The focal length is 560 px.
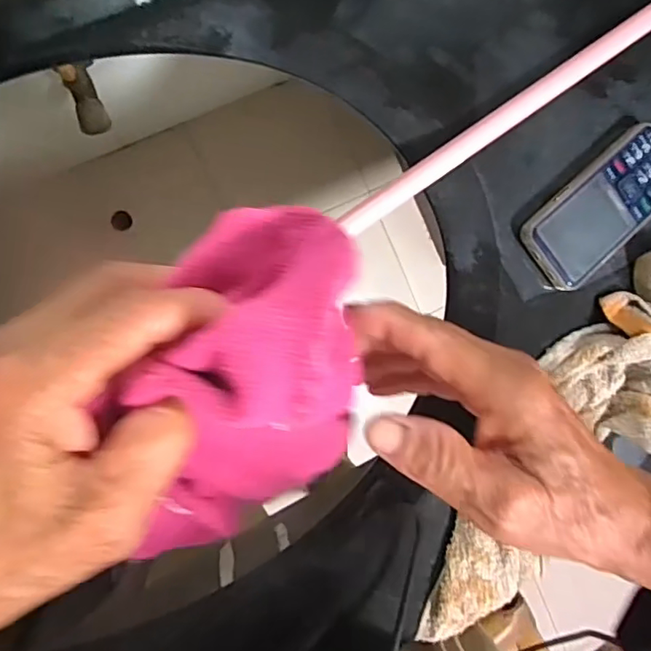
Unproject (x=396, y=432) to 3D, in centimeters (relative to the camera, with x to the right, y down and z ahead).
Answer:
(2.6, 3.8, 20.6)

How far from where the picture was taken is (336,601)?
410 millimetres

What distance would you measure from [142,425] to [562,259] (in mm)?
321

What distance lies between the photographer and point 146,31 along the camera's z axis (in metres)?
0.33

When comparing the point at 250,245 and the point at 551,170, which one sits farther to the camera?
the point at 551,170

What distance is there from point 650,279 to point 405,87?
22.8 cm

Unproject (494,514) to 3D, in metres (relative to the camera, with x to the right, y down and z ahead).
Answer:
(0.059, 0.064, 0.198)

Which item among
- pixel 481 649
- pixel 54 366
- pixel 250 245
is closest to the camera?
pixel 54 366

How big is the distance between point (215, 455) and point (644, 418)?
12.50 inches

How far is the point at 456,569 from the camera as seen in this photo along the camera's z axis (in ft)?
1.31

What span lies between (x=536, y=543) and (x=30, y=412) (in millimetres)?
169

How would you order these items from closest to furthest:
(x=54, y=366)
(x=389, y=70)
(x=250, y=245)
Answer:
(x=54, y=366), (x=250, y=245), (x=389, y=70)

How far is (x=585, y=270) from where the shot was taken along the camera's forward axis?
393 millimetres

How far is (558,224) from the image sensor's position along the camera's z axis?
387 millimetres

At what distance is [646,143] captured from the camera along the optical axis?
1.290 feet

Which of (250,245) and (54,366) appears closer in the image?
(54,366)

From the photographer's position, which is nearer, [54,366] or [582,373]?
[54,366]

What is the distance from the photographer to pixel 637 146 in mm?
392

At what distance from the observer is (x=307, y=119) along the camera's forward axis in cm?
100.9

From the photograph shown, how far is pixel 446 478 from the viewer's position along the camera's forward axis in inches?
7.94

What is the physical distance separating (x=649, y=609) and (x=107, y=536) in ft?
0.81

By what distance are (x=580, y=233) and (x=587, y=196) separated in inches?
1.06

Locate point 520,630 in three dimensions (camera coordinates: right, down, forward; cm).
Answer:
(33.1, 50.6, 98.9)
